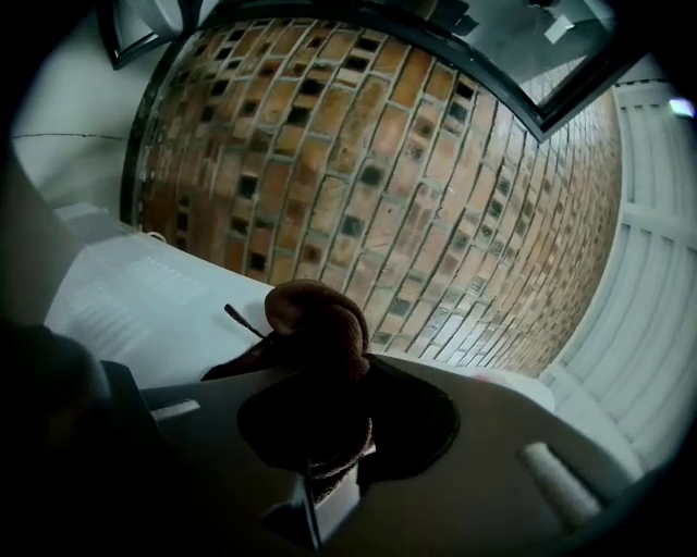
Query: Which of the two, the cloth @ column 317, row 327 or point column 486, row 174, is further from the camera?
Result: point column 486, row 174
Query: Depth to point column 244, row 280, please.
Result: ~19.3 cm
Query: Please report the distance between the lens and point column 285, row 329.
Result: ~12.3 cm
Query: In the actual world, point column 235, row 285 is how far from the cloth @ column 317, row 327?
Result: ~13.6 cm
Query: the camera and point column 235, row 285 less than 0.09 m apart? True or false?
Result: false
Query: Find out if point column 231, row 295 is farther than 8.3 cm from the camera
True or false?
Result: true
